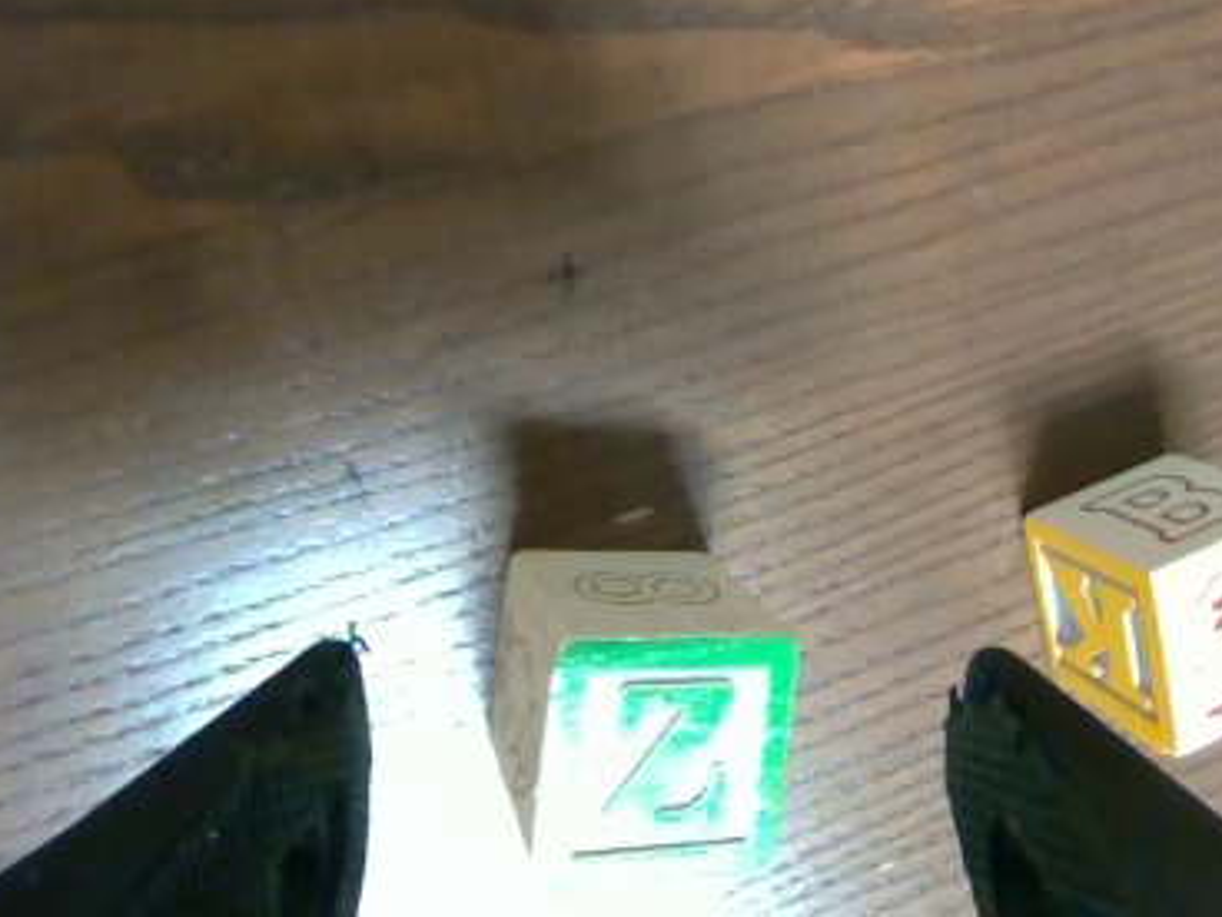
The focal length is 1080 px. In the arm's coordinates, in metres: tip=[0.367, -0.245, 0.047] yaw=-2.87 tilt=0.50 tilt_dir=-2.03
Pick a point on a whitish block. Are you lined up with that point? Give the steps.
Whitish block: pixel (649, 666)
Going straight down, the gripper lands at: (558, 586)
Gap right in the image ≈ 0.007 m
Gap up in the image ≈ -0.007 m
Image right, in the arm's axes = (cos(yaw), sin(yaw)) = (cos(-2.87), sin(-2.87)) = (-0.963, -0.268)
Image up, in the arm's axes = (-sin(yaw), cos(yaw)) = (0.268, -0.963)
Move = gap right × image right + gap up × image up = 0.007 × (-0.963, -0.268) + (-0.007) × (0.268, -0.963) = (-0.009, 0.005) m
Goal = tip + move = (0.367, -0.245) + (-0.009, 0.005) = (0.358, -0.240) m
Distance to move = √((-0.009)² + 0.005²) = 0.010 m
Lined up (within 0.02 m)? 0.010 < 0.02, so yes
